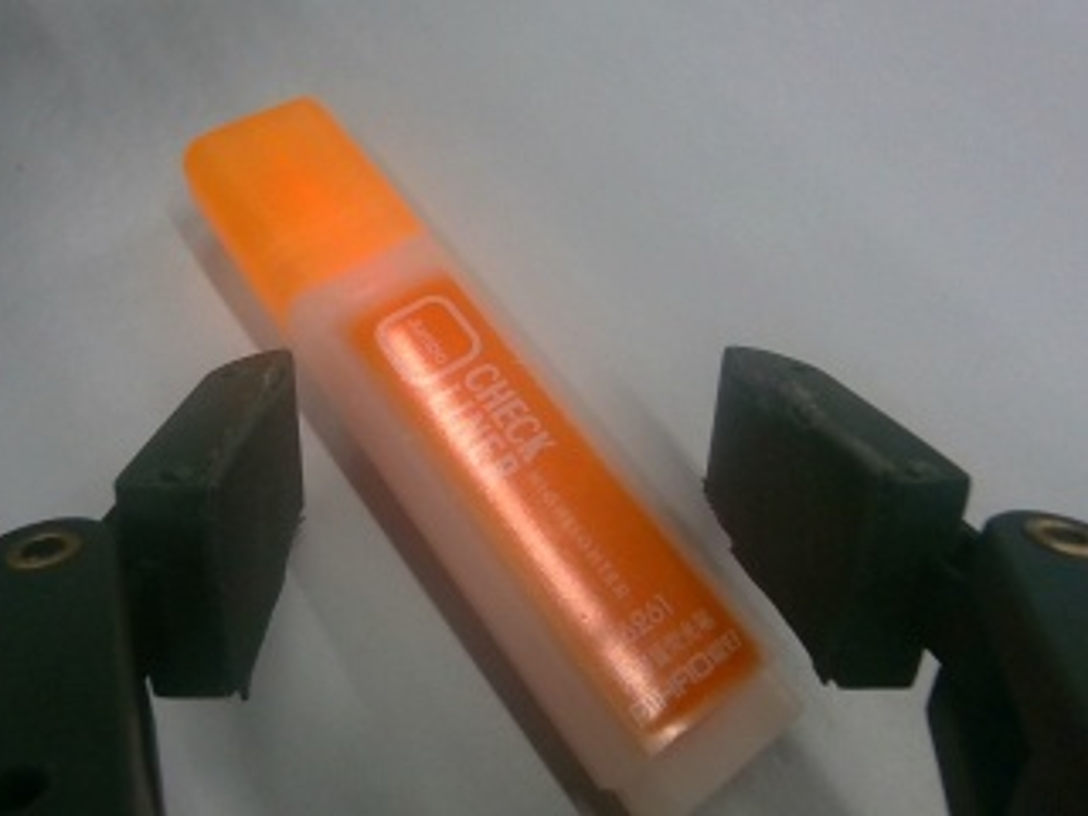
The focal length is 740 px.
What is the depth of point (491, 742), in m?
0.09
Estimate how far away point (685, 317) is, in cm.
12.4
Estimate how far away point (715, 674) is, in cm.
8.2
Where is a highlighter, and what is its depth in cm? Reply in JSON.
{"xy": [617, 630], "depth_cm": 8.3}
